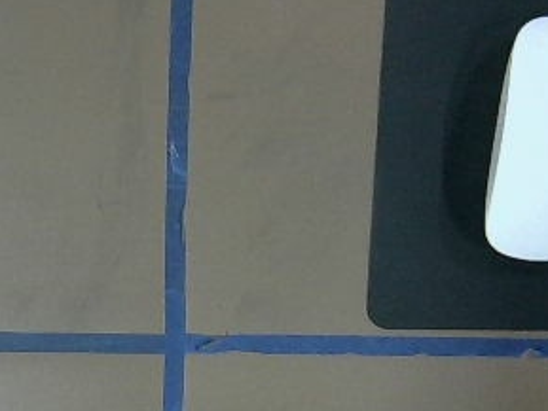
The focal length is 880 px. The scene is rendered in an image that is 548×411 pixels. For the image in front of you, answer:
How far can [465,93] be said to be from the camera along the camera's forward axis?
0.436 metres

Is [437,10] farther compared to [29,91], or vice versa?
[437,10]

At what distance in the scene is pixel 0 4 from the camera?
0.396 meters

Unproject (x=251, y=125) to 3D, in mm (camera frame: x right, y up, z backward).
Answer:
(-11, 38, -420)

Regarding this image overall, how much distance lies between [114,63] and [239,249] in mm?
106

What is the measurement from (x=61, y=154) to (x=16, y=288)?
0.225 feet

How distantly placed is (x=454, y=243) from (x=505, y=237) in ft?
0.084

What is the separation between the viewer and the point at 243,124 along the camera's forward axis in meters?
0.419

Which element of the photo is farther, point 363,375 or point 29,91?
point 363,375

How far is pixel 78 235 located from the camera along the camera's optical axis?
0.412 m

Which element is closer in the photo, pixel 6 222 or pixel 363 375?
pixel 6 222

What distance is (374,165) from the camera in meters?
0.432

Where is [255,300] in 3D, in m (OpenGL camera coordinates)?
(-0.009, -0.046, -0.429)

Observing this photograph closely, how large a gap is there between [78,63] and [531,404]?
281 millimetres

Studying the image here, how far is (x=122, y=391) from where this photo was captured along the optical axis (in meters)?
0.423

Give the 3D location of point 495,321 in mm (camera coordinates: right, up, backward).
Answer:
(109, -58, -449)

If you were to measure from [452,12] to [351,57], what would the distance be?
0.051 meters

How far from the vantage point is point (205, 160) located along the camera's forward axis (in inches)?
16.47

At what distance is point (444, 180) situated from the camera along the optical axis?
1.439ft

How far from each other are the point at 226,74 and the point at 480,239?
148 mm

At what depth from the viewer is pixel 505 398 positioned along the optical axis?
1.492ft
